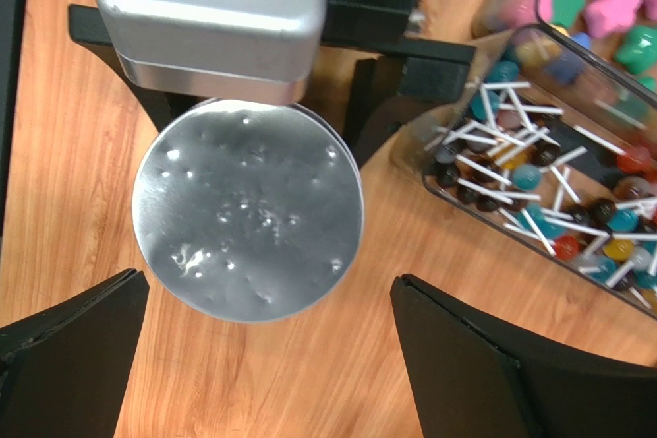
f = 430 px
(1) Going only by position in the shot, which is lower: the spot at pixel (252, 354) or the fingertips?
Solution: the spot at pixel (252, 354)
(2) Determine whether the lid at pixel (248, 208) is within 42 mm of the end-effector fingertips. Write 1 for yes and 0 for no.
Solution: 1
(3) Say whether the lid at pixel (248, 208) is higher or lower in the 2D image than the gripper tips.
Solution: higher
